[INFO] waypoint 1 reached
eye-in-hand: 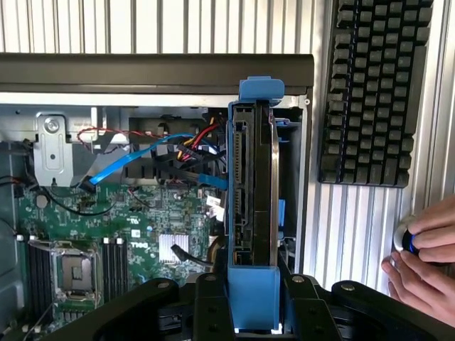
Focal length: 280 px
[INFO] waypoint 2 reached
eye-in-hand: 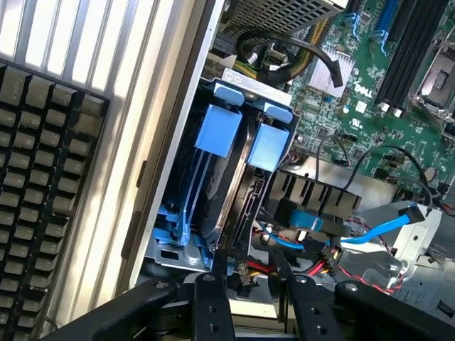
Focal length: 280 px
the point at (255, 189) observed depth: 177 mm
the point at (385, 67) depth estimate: 323 mm
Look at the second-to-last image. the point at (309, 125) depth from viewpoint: 247 mm
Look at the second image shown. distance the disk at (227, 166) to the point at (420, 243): 250 mm
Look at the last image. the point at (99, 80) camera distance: 274 mm
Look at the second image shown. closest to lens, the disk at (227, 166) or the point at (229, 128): the point at (229, 128)
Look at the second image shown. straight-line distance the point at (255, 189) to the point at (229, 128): 43 mm
